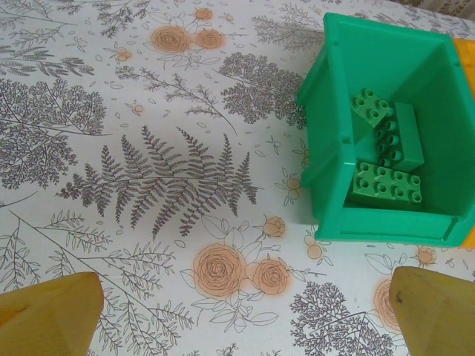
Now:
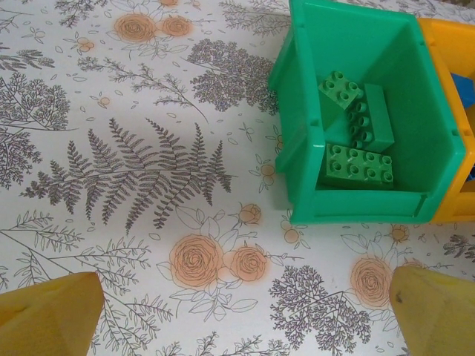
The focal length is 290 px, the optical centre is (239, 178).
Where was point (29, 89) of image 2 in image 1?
[69, 94]
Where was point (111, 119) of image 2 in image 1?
[144, 126]
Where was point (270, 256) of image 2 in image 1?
[292, 271]
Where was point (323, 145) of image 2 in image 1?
[354, 163]
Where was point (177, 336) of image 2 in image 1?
[197, 345]
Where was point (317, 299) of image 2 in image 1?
[338, 318]
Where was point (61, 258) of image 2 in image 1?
[90, 259]
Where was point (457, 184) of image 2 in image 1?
out of view
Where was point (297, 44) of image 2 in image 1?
[330, 61]
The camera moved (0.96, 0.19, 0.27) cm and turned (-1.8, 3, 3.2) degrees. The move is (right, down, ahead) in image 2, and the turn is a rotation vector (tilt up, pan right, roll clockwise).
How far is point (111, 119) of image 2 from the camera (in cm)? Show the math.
Match in image 1: (144, 126)
Lens distortion: small
Without the rotation = (144, 126) rotated by (1.8, -3, -3.2) degrees = (123, 121)
Disparity in x = 123 − 111 = 12 px
Pixels from centre = 123 − 239 = -116 px
Depth = (focal length × move right − pixels from centre × move ahead) / disparity = (290 × 0.96 − (-116) × 0.27) / 12 = (278.4 − (-31.32)) / 12 = 309.72 / 12 = 25.8 cm
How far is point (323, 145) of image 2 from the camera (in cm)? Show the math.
Match in image 1: (354, 163)
Lens distortion: small
Without the rotation = (354, 163) rotated by (1.8, -3, -3.2) degrees = (336, 148)
Disparity in x = 336 − 323 = 13 px
Pixels from centre = 336 − 239 = 97 px
Depth = (focal length × move right − pixels from centre × move ahead) / disparity = (290 × 0.96 − 97 × 0.27) / 13 = (278.4 − 26.19) / 13 = 252.21 / 13 = 19.4 cm
